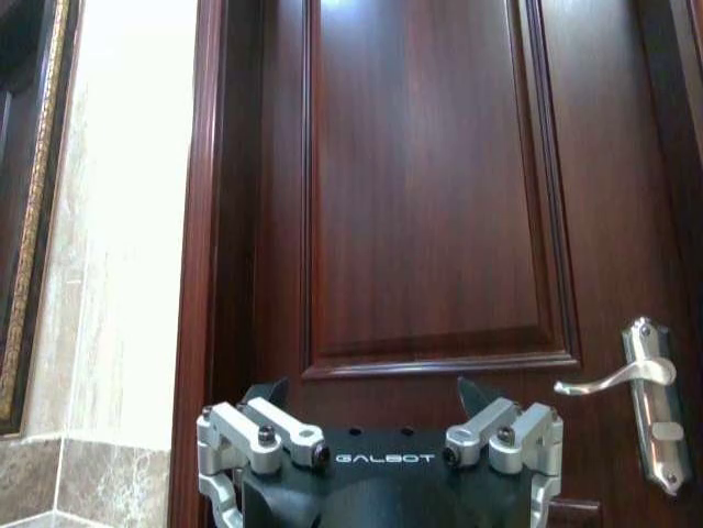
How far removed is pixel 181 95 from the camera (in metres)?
0.82

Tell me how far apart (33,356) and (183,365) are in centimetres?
40.3

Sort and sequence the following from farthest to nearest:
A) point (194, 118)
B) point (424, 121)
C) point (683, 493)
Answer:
1. point (194, 118)
2. point (424, 121)
3. point (683, 493)

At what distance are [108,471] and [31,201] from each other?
18.41 inches

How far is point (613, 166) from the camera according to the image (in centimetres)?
47.4

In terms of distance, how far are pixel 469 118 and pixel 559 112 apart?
5.03 inches

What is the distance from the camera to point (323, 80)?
73.4 centimetres

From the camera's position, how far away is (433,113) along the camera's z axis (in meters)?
0.61

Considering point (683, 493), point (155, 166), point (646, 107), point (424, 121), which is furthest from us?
point (155, 166)

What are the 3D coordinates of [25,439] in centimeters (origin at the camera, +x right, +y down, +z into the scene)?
(-68.1, 26.1, 73.2)

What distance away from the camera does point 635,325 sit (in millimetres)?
435

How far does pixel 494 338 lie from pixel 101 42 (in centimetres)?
110.9

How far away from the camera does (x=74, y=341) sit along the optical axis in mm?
836

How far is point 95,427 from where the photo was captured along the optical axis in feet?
2.48

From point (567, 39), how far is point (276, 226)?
1.815 ft

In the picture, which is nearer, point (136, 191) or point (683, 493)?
point (683, 493)

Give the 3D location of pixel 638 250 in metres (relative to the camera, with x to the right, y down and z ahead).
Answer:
(0.356, -0.019, 0.450)

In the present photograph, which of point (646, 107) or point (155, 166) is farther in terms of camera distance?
point (155, 166)

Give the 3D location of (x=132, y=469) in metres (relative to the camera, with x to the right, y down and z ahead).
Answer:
(-0.420, 0.279, 0.664)

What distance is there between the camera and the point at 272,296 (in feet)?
2.35

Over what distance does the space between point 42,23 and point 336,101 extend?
31.26 inches

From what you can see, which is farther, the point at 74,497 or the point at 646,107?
the point at 74,497

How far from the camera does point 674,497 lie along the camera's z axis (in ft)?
1.32
